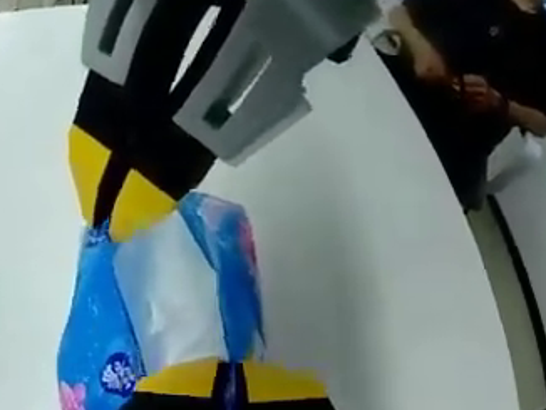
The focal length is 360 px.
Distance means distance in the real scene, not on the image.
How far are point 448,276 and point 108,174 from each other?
9.78 inches

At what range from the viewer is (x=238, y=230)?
164mm

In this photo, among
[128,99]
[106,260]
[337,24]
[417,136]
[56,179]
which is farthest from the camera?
[417,136]

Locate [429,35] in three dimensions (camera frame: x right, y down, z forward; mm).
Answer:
(463, -477, 862)

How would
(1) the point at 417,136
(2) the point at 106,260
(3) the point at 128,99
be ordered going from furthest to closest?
(1) the point at 417,136 > (2) the point at 106,260 > (3) the point at 128,99

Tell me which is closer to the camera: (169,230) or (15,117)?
(169,230)

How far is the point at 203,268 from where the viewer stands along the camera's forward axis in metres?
0.145

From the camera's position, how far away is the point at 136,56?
0.094m

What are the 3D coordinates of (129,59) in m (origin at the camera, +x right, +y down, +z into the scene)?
(-0.043, -0.044, 0.094)

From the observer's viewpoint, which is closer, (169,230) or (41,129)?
(169,230)

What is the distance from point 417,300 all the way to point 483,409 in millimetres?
103

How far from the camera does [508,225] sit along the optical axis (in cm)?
139.4

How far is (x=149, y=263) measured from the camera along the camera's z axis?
141 millimetres

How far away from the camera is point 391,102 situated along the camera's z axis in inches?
14.82

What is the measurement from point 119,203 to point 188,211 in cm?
4.5

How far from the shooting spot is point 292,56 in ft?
0.284

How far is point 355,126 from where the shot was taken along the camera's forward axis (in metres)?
0.332

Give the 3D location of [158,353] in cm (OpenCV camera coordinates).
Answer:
(-4.3, 5.9, 12.4)

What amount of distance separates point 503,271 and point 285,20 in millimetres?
1615

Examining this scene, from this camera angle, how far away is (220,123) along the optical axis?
0.330 feet

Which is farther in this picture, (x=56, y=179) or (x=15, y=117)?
(x=15, y=117)

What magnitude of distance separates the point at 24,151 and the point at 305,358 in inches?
9.99

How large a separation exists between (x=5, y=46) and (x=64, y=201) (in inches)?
10.67
